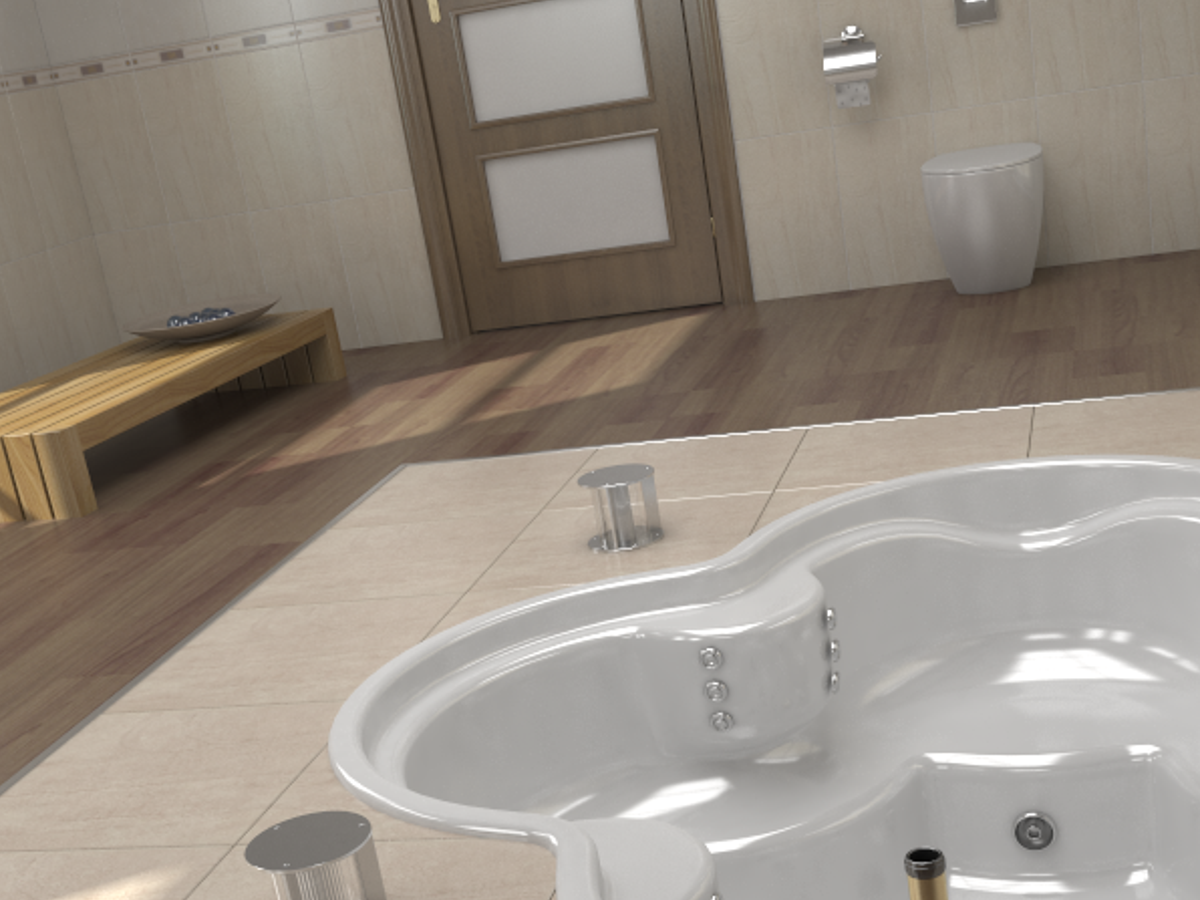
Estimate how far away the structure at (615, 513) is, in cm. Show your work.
Endpoints: (613, 466), (630, 549)
Real size ≈ 16.3 cm
Size in pixels = √((630 − 613)² + (549 − 466)²) = 85 px
Focal length ≈ 1790 px
Distance = focal length × real size / size in pixels = 1790 × 16.3 / 85 = 343.3 cm
